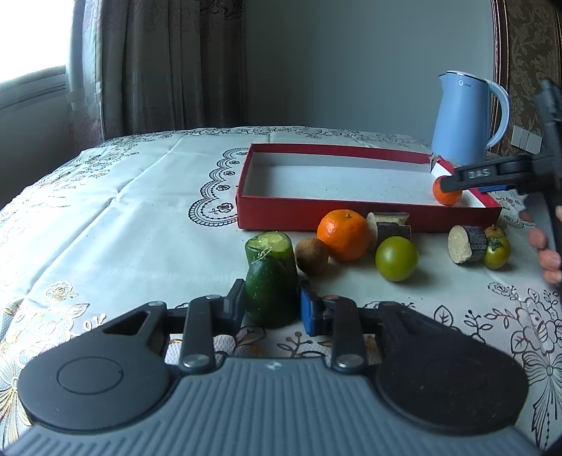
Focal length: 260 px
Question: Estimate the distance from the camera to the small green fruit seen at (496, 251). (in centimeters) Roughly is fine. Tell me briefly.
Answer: Around 17 centimetres.

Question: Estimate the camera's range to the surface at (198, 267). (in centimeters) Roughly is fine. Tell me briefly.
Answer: Roughly 19 centimetres from the viewpoint.

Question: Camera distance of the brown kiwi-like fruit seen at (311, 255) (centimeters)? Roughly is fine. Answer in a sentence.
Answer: The camera is 18 centimetres from the brown kiwi-like fruit seen at (311, 255).

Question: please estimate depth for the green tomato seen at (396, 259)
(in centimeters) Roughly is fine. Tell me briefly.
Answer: Approximately 17 centimetres.

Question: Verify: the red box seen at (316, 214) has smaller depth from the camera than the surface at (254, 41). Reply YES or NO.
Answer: YES

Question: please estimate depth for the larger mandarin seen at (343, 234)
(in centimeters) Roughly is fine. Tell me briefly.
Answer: 19 centimetres.

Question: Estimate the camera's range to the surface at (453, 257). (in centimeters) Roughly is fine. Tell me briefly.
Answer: About 20 centimetres.

